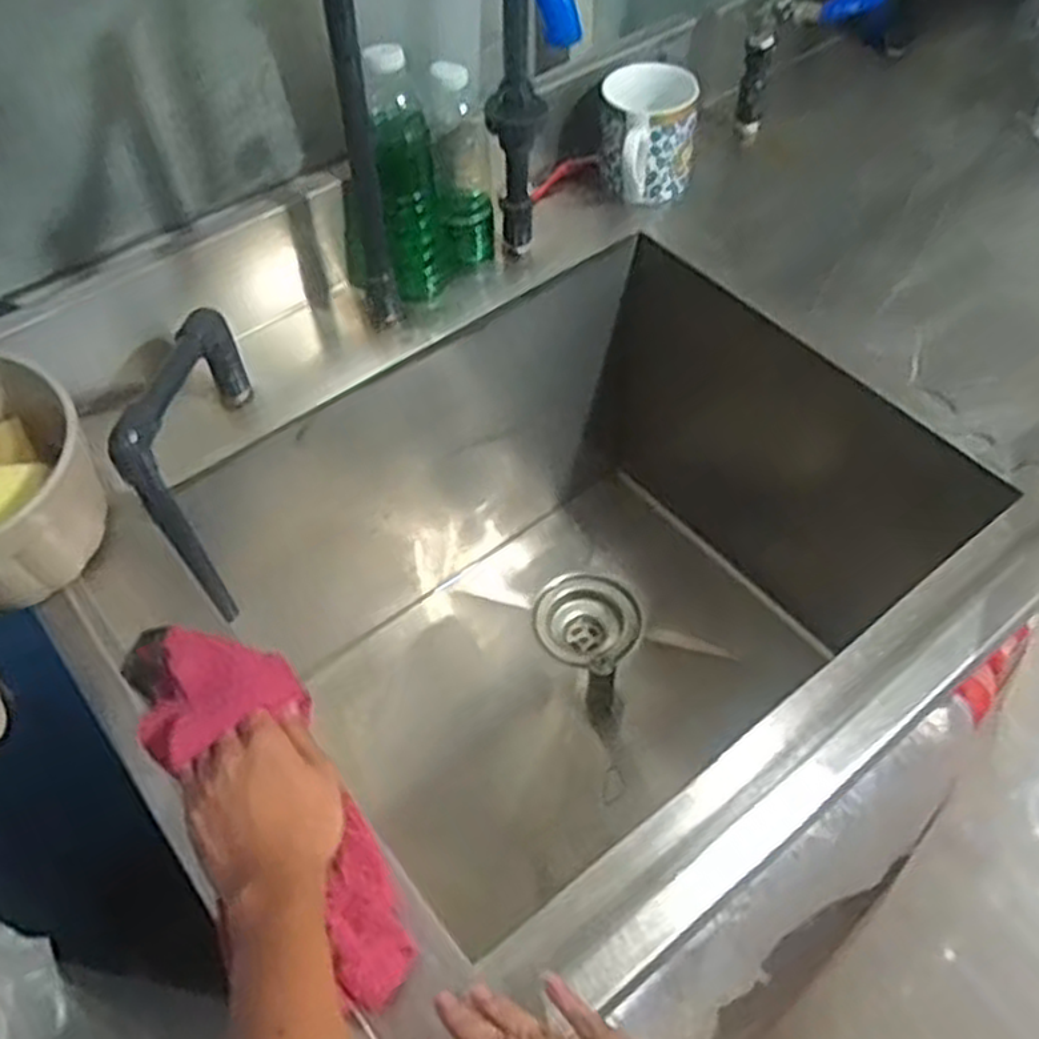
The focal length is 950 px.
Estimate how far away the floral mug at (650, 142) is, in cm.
90.3
